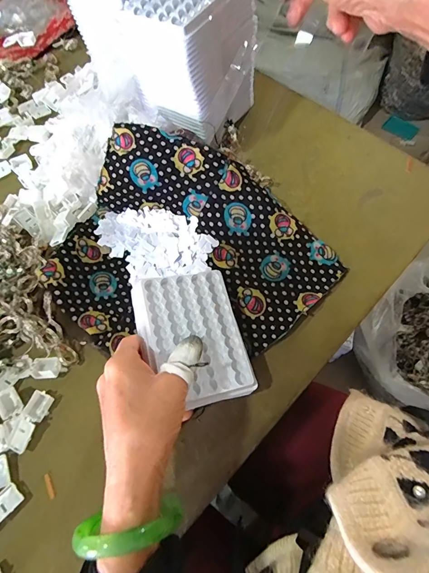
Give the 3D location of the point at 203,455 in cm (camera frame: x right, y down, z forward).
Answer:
(-1.0, 15.8, 31.6)

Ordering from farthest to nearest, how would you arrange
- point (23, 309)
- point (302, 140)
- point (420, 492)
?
point (302, 140)
point (23, 309)
point (420, 492)

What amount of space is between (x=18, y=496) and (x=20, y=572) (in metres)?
0.057

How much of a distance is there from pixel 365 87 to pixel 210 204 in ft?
4.206

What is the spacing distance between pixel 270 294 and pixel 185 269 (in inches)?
3.96

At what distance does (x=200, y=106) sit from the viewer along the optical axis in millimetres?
380

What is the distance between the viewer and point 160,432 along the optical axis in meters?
0.237

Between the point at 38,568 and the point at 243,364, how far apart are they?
24.7cm

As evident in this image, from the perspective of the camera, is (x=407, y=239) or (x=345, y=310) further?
(x=407, y=239)

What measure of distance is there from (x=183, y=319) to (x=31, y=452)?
0.636ft

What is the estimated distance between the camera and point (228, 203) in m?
0.377

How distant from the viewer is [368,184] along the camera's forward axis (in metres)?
0.435

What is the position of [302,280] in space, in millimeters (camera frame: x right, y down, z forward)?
(97, -6, 372)

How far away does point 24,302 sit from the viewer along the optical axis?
368mm

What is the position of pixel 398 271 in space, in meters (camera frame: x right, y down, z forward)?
(0.212, -0.017, 0.387)

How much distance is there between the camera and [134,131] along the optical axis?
0.381 meters

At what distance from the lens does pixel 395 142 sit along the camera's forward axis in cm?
143.7

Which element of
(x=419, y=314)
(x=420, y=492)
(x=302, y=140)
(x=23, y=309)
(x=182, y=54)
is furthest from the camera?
(x=419, y=314)

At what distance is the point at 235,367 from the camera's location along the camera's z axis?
0.321m

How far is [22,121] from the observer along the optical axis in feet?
1.638

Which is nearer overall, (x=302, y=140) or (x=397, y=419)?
(x=397, y=419)

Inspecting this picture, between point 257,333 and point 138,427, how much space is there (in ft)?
0.533

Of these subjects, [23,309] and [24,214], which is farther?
[24,214]
